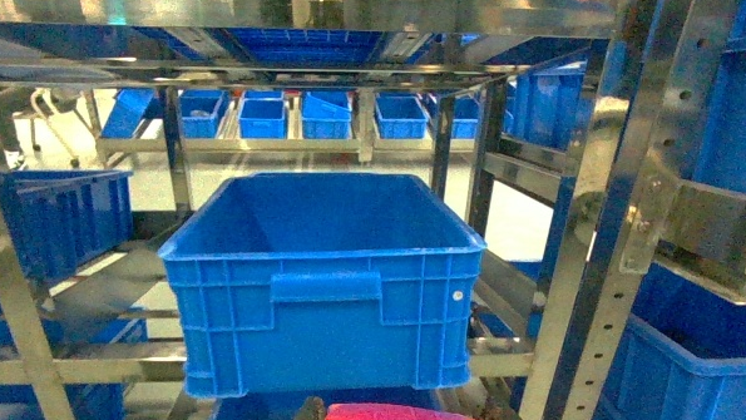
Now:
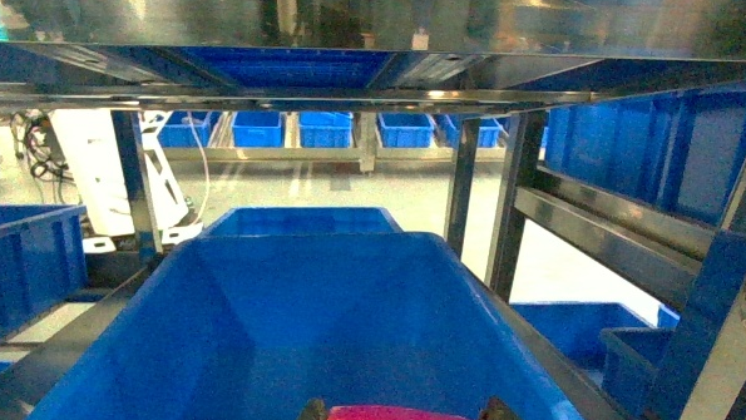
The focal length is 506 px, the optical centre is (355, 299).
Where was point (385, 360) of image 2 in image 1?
hidden
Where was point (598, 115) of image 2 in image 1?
[546, 94]
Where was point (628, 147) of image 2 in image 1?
[566, 115]
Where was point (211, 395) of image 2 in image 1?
hidden
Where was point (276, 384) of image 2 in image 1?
hidden
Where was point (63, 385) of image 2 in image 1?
[179, 230]
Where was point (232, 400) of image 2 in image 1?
hidden
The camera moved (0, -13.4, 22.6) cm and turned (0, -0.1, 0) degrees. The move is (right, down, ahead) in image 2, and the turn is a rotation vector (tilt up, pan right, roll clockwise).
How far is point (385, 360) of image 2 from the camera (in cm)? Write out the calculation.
Same point in image 1: hidden, so can't triangulate
Estimated depth ≈ 67.5 cm
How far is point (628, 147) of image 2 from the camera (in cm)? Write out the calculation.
Same point in image 1: (566, 115)
Lens distortion: small
With the camera's turn undone = (566, 115) rotated by (0, 0.1, 0) degrees = (567, 115)
Shift in x = 567 − 628 = -61 px
Pixels from centre = 567 − 355 = 212 px
Depth = (focal length × move right − pixels from centre × move ahead) / shift = (506 × 0 − 212 × 22.6) / (-61) = (0 − 4791.2) / (-61) = -4791.2 / (-61) = 78.5 cm
